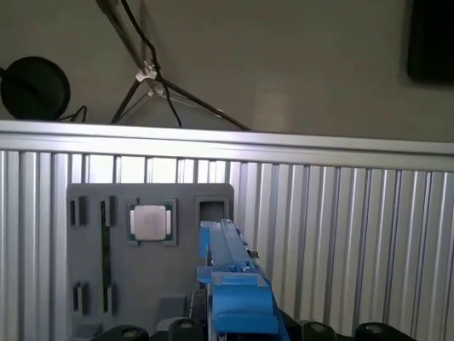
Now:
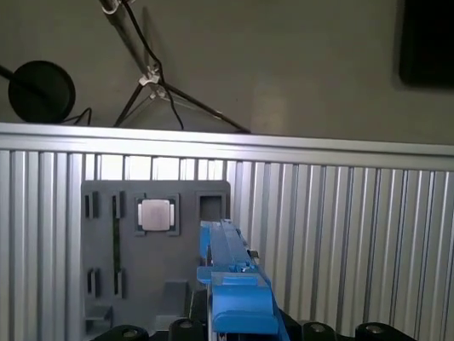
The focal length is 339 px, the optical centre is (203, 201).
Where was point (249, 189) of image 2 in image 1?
[255, 194]
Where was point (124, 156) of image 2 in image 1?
[115, 156]
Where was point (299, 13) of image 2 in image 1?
[302, 7]
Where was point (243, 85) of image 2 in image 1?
[244, 82]
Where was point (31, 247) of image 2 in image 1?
[12, 259]
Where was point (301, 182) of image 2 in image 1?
[313, 185]
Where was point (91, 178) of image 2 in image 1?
[78, 181]
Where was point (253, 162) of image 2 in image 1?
[259, 163]
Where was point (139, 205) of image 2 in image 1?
[131, 212]
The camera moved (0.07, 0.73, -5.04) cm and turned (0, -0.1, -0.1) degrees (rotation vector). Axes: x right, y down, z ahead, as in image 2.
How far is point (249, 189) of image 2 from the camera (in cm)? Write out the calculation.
Same point in image 1: (255, 194)
Lens distortion: small
With the camera's turn undone = (255, 194) rotated by (0, 0.1, 0.1) degrees = (256, 194)
Disparity in x = 256 - 249 = 7 px, too small to triangulate
Depth by eye ~ 48.5 cm
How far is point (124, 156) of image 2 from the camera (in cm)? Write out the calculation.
Same point in image 1: (115, 156)
Lens distortion: small
With the camera's turn undone = (115, 156) rotated by (0, 0.1, 0.1) degrees = (116, 156)
Disparity in x = 116 - 124 = -8 px, too small to triangulate
Depth by eye ~ 47.6 cm
